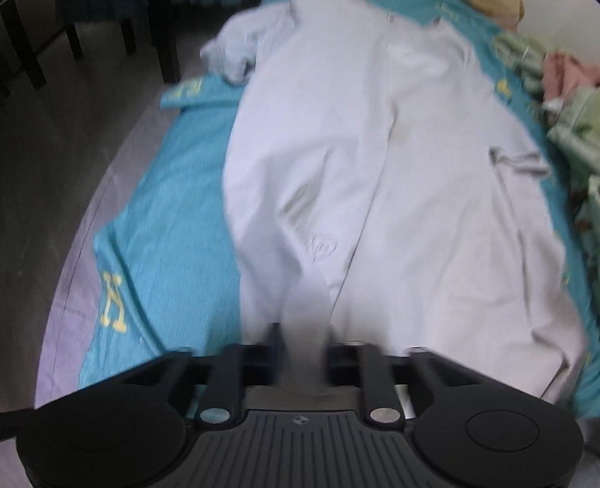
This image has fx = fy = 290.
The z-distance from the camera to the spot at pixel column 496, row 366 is 0.20 m.
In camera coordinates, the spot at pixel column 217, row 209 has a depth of 0.22 m.
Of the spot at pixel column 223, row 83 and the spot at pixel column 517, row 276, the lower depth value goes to the spot at pixel column 517, row 276.
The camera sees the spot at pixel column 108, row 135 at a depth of 0.68 m.
